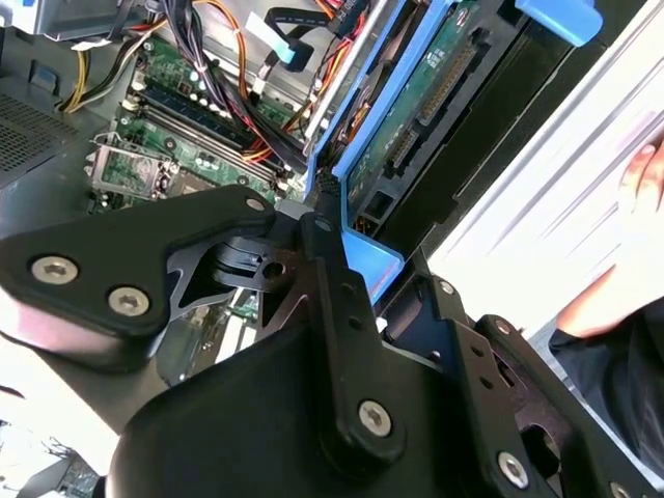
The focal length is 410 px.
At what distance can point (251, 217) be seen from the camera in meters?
0.103

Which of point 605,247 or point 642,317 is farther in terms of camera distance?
point 642,317

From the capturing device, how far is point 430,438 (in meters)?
0.072

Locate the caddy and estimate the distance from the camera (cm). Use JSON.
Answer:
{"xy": [365, 258], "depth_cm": 12.5}

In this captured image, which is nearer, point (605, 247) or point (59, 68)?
point (59, 68)

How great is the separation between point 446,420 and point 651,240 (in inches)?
18.08

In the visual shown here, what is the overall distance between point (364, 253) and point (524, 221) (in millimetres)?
377

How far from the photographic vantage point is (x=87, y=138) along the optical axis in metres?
0.354

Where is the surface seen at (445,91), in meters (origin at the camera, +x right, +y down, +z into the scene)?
(0.033, -0.044, 0.116)

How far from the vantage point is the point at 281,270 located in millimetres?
111

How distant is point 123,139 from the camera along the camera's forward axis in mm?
377

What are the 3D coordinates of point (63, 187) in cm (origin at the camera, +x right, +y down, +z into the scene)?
(-23.0, -5.2, 35.2)

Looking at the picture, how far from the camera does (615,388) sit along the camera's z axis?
562 millimetres

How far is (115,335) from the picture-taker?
0.061m

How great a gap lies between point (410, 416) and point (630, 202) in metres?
0.445

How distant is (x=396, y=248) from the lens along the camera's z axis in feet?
0.443

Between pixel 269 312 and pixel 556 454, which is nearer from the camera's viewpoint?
pixel 556 454

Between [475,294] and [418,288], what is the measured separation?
15.70 inches
